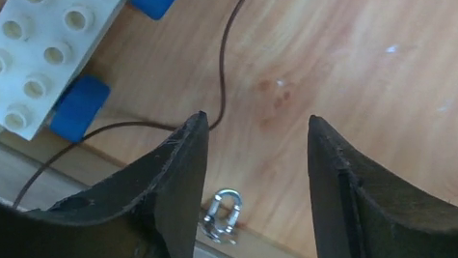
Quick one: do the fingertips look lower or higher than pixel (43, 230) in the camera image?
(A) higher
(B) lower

(A) higher

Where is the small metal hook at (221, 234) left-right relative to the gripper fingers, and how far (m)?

left: 0.018 meters

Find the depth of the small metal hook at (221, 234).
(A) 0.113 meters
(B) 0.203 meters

(B) 0.203 meters

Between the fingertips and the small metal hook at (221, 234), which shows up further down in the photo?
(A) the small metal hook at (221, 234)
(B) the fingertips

(A) the small metal hook at (221, 234)

